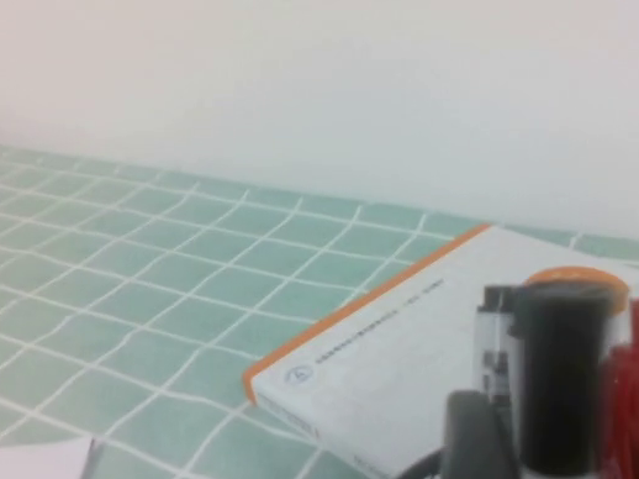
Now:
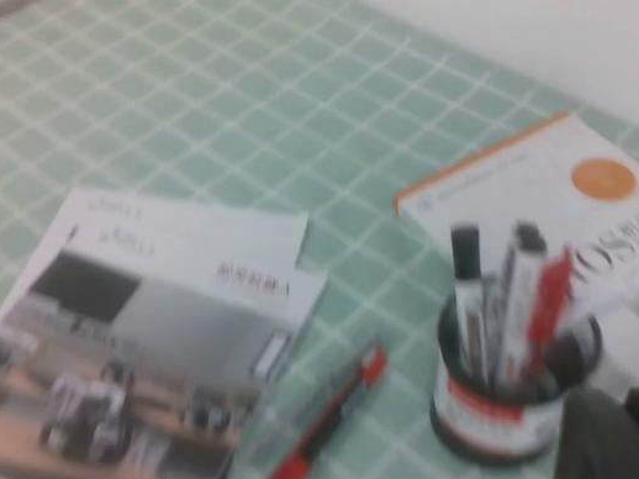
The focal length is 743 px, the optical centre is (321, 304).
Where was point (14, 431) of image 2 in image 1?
out of view
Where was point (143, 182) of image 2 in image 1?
out of view
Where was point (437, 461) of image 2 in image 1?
out of view
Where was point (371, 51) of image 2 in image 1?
[199, 212]
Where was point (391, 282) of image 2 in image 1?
out of view
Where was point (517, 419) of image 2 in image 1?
out of view
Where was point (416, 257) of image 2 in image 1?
[299, 474]
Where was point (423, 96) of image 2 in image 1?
[277, 247]
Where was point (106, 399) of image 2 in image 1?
out of view
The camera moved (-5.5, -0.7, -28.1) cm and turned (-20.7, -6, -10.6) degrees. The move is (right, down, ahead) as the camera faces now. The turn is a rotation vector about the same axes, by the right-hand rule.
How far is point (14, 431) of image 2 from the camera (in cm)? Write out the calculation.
In image 1: out of view, so can't triangulate
Depth ≈ 51.5 cm
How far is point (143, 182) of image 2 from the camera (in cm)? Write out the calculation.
In image 1: out of view, so can't triangulate
Depth ≈ 66.6 cm
